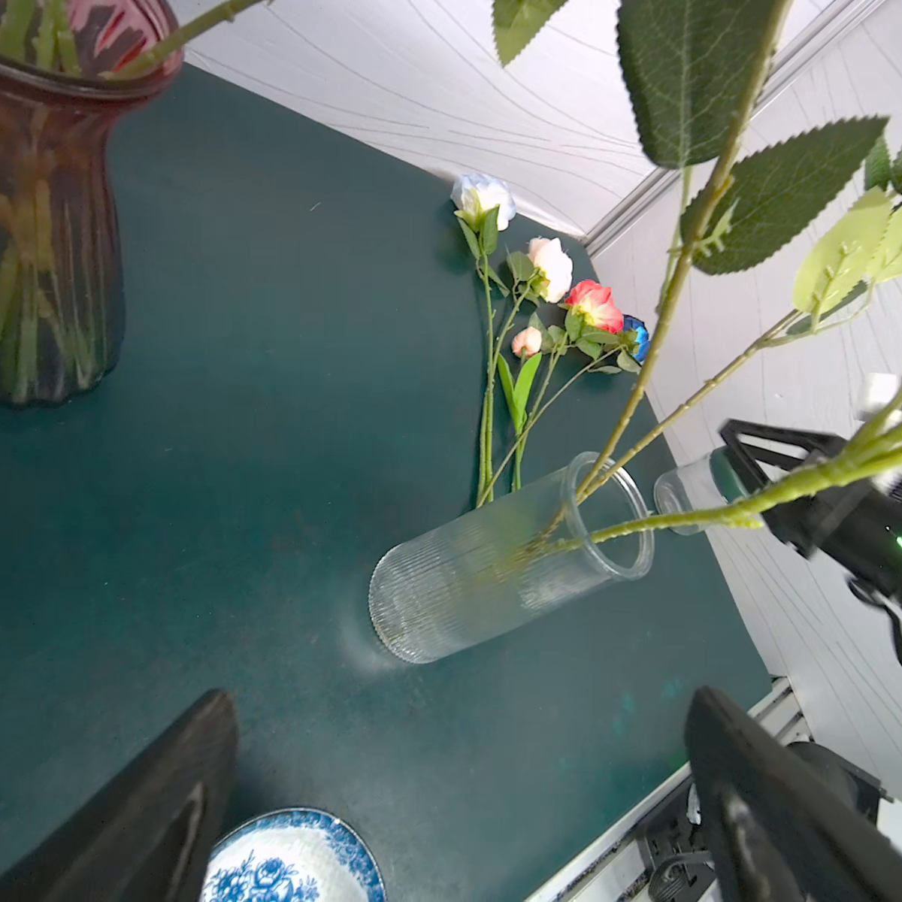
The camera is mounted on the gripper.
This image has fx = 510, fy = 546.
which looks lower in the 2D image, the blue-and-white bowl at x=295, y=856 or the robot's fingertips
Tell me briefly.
The blue-and-white bowl at x=295, y=856 is lower in the 2D image.
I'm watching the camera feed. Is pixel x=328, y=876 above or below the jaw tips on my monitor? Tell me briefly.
Pixel x=328, y=876 appears below the jaw tips in the image.
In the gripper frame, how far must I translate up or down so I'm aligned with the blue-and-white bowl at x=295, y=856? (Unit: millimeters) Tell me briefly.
Around 220mm down, I think.
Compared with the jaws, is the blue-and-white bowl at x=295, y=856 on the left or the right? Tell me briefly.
left
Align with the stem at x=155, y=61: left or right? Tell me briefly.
Left, no doubt.
